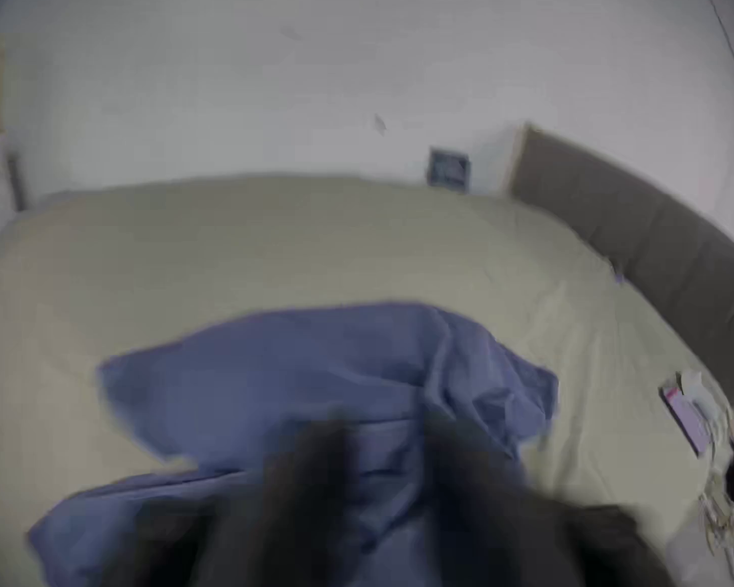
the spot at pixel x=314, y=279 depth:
0.436m.
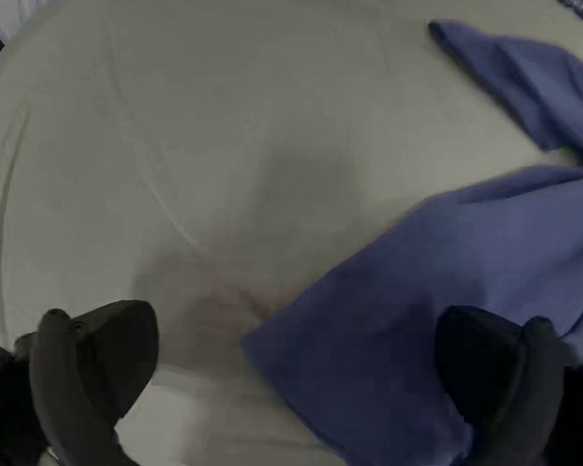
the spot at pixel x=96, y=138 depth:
0.140m.
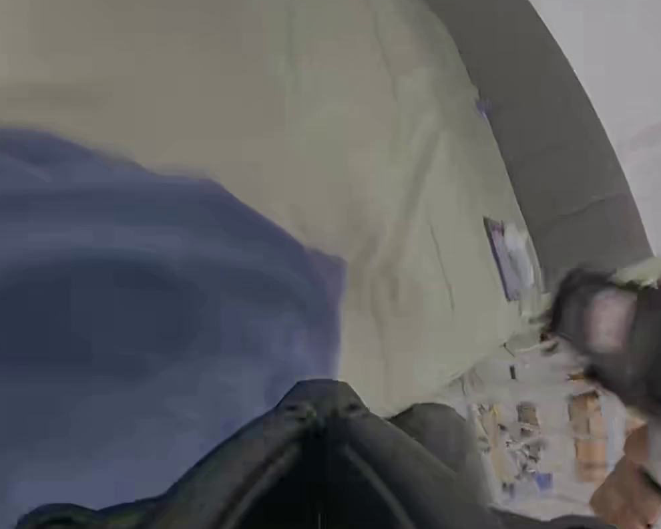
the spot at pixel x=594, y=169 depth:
0.731m.
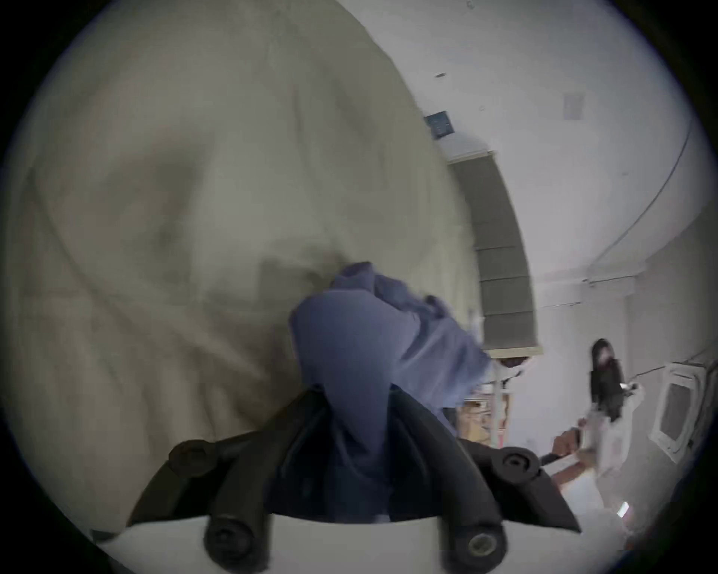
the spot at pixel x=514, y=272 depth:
0.816m.
